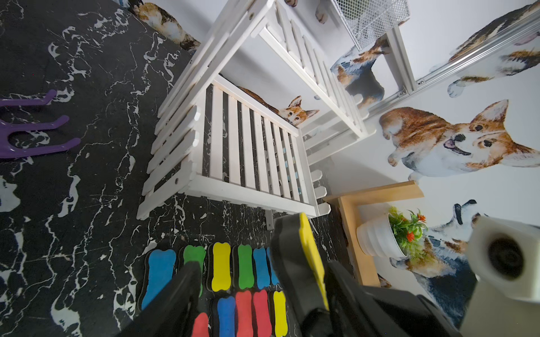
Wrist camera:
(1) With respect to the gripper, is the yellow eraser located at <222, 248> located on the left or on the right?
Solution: left
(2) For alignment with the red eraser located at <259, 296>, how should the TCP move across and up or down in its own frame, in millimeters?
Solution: left: 8, then down: 287
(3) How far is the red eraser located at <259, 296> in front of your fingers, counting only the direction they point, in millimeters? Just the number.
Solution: 153
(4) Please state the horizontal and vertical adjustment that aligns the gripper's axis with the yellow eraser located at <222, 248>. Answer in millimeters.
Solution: left: 76, then down: 194
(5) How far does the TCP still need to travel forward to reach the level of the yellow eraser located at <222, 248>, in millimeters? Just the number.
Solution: 179
